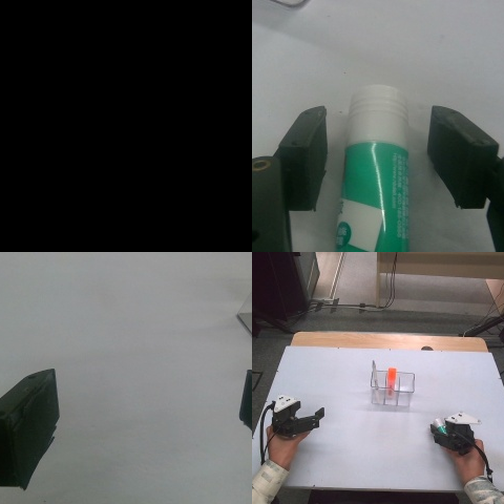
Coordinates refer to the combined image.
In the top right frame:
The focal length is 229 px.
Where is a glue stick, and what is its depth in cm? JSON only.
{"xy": [376, 173], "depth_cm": 7.6}
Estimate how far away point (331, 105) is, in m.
0.118
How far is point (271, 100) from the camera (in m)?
0.119
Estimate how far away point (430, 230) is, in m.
0.092
